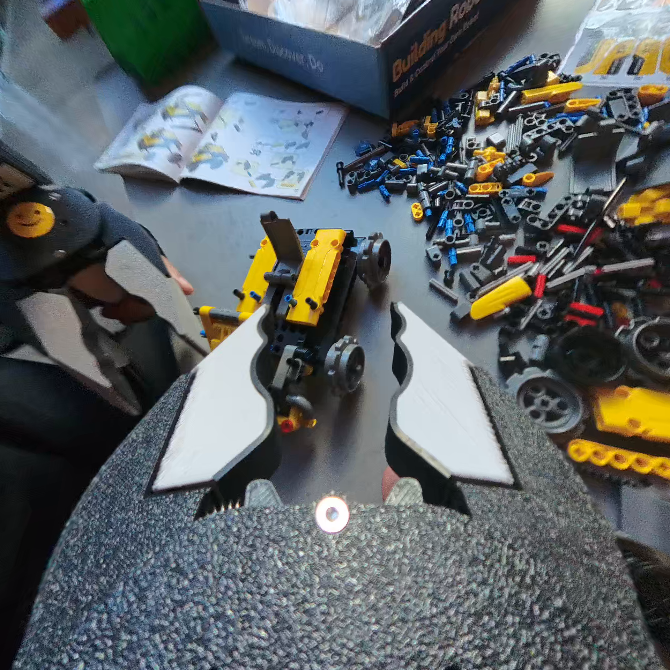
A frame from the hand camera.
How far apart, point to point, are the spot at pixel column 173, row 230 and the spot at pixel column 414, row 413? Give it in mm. 344 mm.
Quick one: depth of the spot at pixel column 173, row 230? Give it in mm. 317 mm.
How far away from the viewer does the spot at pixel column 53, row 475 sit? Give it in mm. 238 mm.
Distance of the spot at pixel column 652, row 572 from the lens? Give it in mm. 116 mm.
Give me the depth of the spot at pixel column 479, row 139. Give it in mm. 234 mm.
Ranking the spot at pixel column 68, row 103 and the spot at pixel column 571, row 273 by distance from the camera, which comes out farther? The spot at pixel column 68, row 103.
